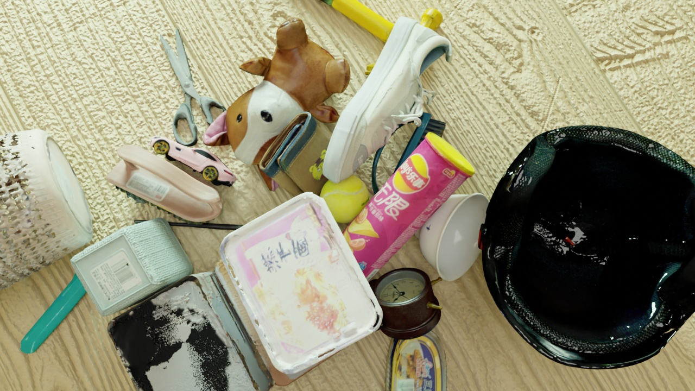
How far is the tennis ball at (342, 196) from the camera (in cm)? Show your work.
Opposite edges: (326, 181), (352, 220)
Physical size parallel to the image plane ≈ 6.1 cm
Apparent size = √((352 - 326)² + (220 - 181)²) = 47 px
Focal length ≈ 500 px
Depth = focal length · physical size / apparent size = 500 · 6.1 / 47 = 64.9 cm
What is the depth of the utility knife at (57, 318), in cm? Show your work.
Opposite edges: (81, 282), (24, 352)
Physical size parallel to the image plane ≈ 11.9 cm
Apparent size = √((81 - 24)² + (352 - 282)²) = 90 px
Depth = focal length · physical size / apparent size = 500 · 11.9 / 90 = 66.1 cm
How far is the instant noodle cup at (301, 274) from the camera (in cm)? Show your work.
Opposite edges: (262, 215), (336, 353)
Physical size parallel to the image plane ≈ 18.1 cm
Apparent size = √((336 - 262)² + (353 - 215)²) = 157 px
Depth = focal length · physical size / apparent size = 500 · 18.1 / 157 = 57.6 cm
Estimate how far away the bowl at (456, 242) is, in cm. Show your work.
Opposite edges: (488, 200), (429, 263)
Physical size parallel to the image plane ≈ 11.3 cm
Apparent size = √((488 - 429)² + (263 - 200)²) = 86 px
Depth = focal length · physical size / apparent size = 500 · 11.3 / 86 = 65.7 cm
